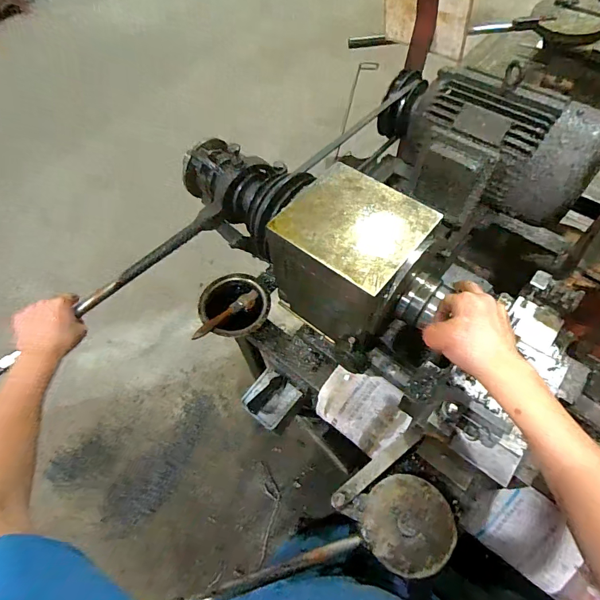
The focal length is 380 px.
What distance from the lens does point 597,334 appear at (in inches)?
24.16

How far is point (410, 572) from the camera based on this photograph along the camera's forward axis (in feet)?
1.341

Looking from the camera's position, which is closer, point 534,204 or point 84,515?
point 534,204

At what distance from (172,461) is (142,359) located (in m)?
0.409

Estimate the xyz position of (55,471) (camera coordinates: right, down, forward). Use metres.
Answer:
(-0.821, 0.574, 1.271)

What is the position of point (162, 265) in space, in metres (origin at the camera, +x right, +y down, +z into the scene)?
(-0.541, -0.135, 1.493)

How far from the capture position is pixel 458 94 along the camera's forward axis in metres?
0.638

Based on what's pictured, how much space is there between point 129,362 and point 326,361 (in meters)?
1.024

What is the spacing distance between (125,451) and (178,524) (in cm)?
31.6

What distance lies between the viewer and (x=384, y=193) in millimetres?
508

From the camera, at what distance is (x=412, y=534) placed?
42.4 centimetres

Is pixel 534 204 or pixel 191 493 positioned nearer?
pixel 534 204

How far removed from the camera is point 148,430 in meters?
1.384

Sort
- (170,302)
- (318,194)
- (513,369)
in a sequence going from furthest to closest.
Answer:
1. (170,302)
2. (318,194)
3. (513,369)

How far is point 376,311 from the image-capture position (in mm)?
463

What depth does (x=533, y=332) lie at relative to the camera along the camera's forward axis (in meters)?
0.541

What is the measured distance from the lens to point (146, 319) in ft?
4.907

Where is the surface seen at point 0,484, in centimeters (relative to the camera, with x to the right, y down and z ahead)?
(-32.9, 20.2, 41.6)

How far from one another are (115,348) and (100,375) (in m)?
0.105

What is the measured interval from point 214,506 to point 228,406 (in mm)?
322

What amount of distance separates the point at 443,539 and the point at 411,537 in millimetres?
34

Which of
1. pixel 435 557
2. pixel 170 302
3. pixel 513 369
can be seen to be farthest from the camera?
pixel 170 302

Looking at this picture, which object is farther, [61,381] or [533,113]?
[61,381]
